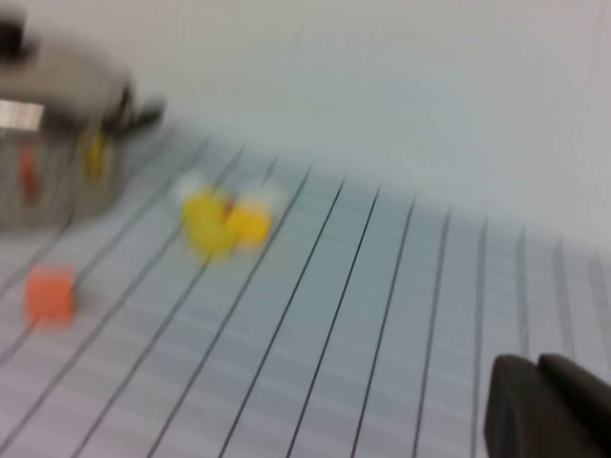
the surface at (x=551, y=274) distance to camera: 726 mm
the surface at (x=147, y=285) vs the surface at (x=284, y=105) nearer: The surface at (x=147, y=285)
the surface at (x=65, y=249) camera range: 580 mm
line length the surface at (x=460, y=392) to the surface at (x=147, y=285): 316 mm
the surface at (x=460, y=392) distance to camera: 547 mm
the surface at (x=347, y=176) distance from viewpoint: 796 mm
